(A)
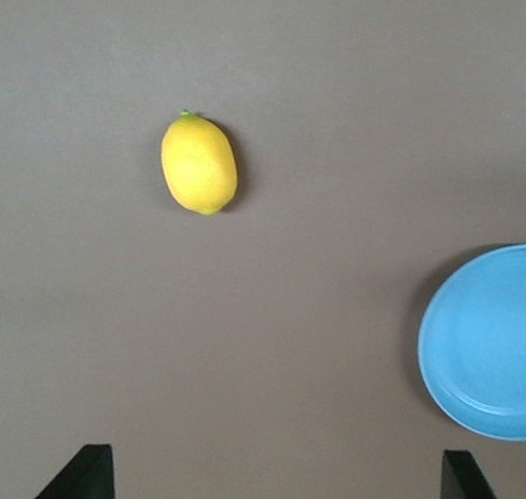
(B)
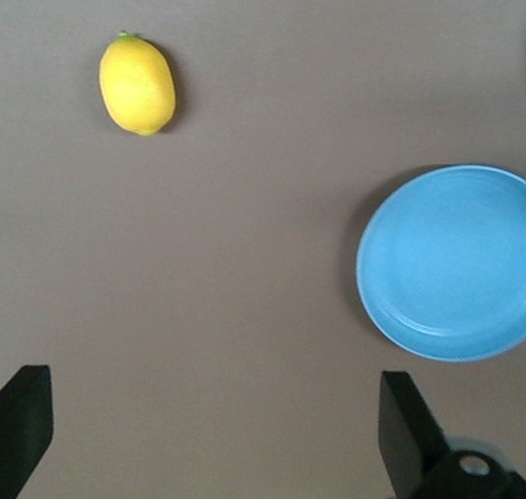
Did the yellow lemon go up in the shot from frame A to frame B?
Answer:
Yes
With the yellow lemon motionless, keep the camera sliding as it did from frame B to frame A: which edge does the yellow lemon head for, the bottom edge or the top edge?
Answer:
The bottom edge
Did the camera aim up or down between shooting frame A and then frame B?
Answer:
Down
